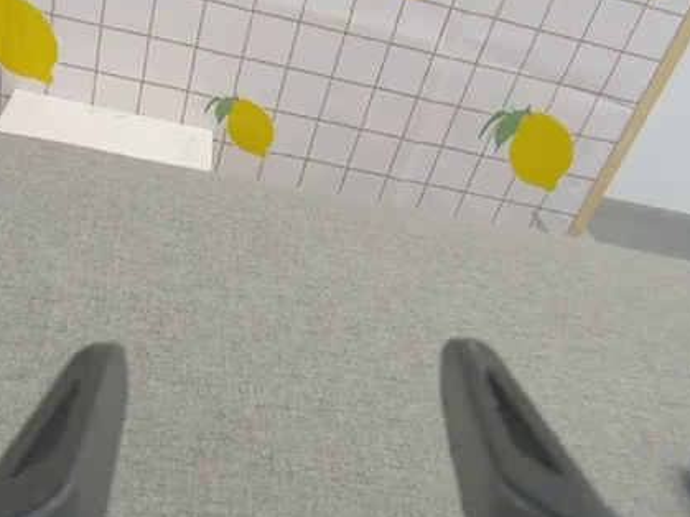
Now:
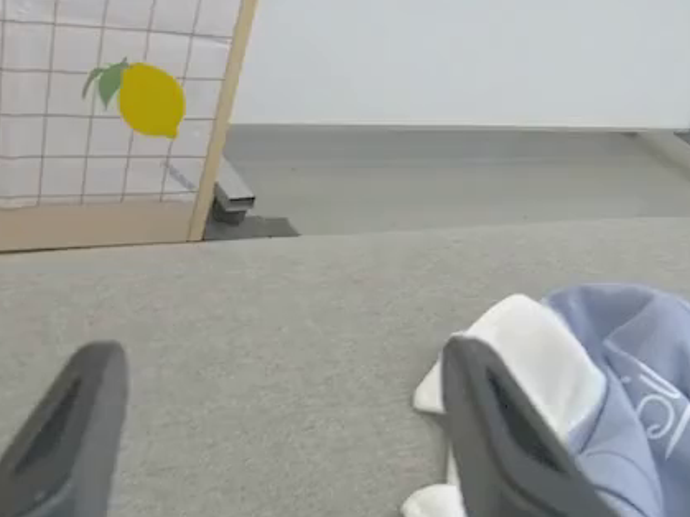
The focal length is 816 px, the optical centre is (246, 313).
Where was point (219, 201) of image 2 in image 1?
hidden
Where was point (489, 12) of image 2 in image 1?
out of view
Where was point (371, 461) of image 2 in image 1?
out of view
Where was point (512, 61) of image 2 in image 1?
out of view
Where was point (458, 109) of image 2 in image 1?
out of view
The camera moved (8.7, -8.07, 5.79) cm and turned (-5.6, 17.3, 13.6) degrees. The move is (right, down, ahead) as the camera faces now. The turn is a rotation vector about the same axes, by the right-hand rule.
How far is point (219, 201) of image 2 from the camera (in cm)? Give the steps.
In image 1: hidden, so can't triangulate
Estimated depth ≈ 98.5 cm
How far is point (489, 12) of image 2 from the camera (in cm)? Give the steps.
In image 1: out of view, so can't triangulate
Estimated depth ≈ 115.7 cm
